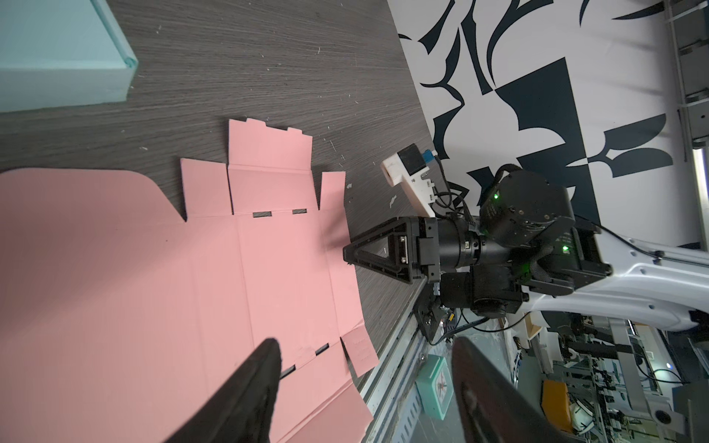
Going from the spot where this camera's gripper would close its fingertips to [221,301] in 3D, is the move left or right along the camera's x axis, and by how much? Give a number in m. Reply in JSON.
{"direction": "left", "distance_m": 0.118}

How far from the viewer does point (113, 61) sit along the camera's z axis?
0.149m

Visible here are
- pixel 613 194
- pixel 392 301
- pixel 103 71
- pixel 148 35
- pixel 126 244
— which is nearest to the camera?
pixel 103 71

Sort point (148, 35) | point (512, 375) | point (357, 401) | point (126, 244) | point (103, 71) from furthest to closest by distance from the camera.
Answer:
point (512, 375) > point (357, 401) > point (148, 35) > point (126, 244) > point (103, 71)

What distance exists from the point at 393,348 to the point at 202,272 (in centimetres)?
28.4

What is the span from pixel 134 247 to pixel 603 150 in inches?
30.46

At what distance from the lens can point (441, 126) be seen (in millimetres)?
682

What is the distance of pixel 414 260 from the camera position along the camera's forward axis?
259 mm

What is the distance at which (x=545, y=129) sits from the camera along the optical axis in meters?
0.567

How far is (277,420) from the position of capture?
22.4cm

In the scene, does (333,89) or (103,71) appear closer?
(103,71)

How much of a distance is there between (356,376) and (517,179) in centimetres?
27.6

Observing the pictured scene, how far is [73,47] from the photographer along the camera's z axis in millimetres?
137

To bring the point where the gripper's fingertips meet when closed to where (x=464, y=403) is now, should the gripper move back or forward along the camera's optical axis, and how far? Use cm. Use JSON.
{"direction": "back", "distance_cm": 1.8}

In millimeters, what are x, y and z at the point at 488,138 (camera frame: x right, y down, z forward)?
(319, -172, 635)

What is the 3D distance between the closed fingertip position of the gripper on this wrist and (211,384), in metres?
0.170

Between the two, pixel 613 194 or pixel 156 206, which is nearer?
pixel 156 206

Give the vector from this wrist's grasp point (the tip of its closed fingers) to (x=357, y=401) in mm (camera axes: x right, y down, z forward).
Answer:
(-6, 145, 178)

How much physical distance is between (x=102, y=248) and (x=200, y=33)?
0.194 metres

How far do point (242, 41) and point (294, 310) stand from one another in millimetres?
273

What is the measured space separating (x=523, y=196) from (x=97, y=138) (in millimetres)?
333

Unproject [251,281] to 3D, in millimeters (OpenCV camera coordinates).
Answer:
(-104, 61, 229)

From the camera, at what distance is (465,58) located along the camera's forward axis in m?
0.600

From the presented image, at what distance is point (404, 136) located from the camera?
524mm

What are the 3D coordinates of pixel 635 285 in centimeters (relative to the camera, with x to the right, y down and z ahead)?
(30.0, 7.8, 27.3)

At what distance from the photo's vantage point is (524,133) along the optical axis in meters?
0.591

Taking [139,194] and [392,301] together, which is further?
[392,301]
